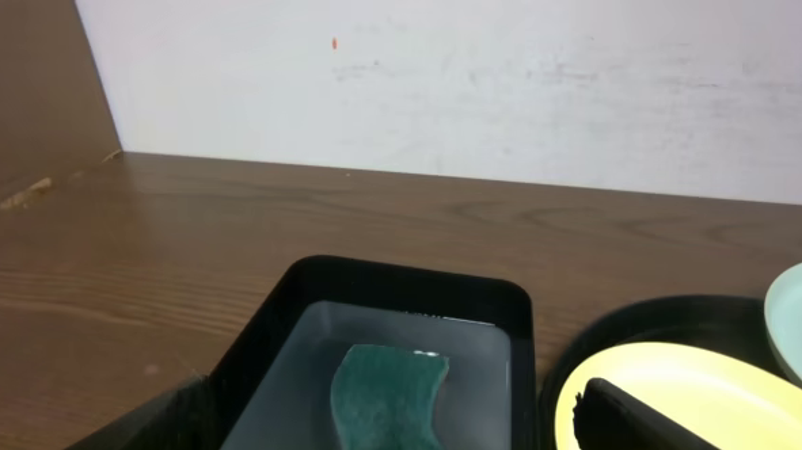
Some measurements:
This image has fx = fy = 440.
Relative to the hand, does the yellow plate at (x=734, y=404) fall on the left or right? It's right for the yellow plate.
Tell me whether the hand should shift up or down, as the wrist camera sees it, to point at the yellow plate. Head down to aim at the yellow plate.
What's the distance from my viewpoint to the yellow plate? It's roughly 284 mm from the lens.
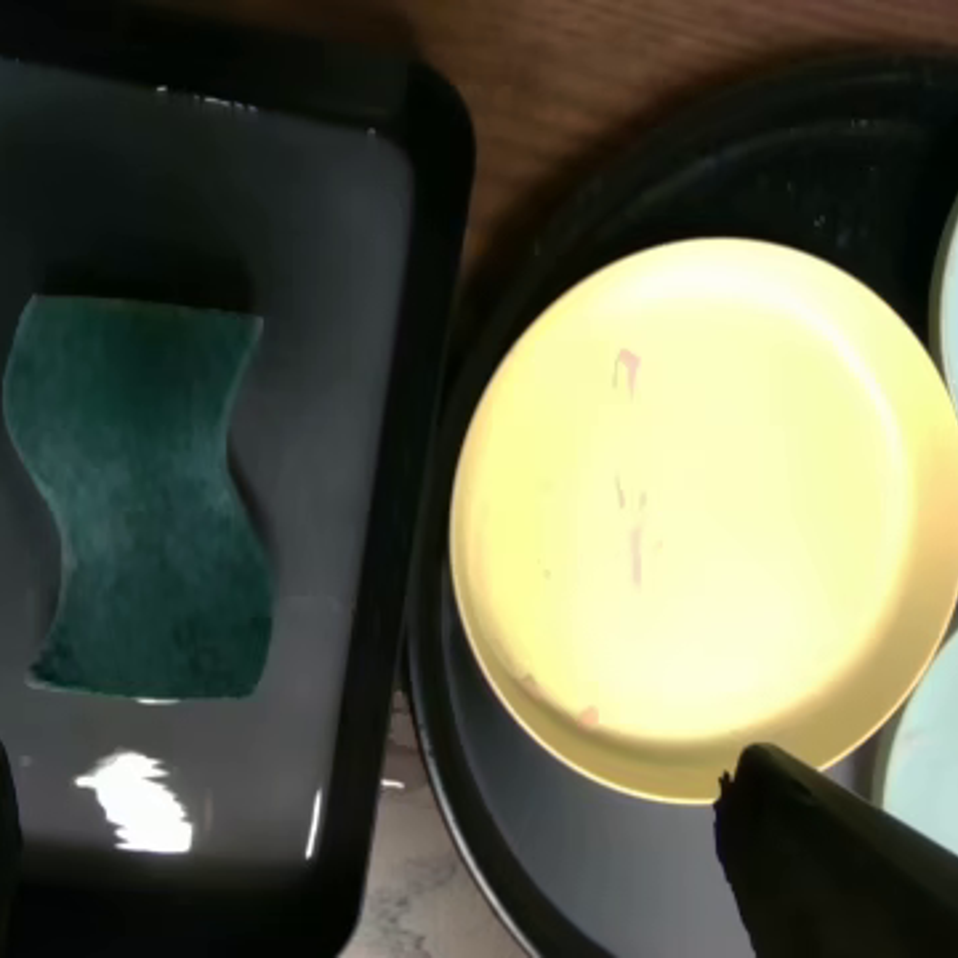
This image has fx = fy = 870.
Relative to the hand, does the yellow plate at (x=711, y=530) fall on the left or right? It's right for the yellow plate.
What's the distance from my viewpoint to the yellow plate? It's roughly 302 mm from the lens.
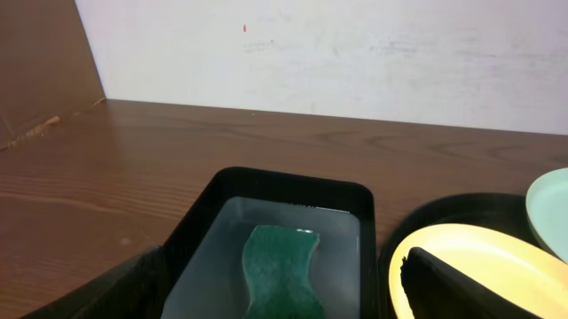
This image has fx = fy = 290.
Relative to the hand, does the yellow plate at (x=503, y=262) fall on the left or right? It's right for the yellow plate.
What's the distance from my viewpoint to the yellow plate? It's roughly 286 mm from the lens.
